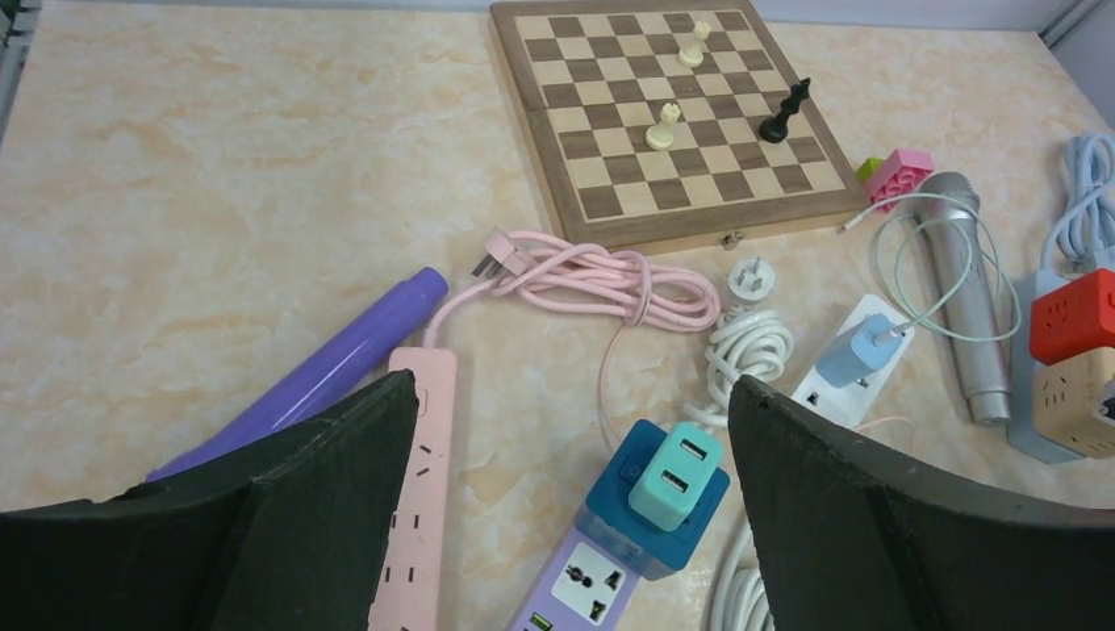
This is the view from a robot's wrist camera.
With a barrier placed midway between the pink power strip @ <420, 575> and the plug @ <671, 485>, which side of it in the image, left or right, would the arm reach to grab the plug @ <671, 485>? Right
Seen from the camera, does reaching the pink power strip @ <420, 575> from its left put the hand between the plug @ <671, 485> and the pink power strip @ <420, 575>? No
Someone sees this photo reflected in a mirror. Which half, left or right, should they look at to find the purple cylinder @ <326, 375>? Right
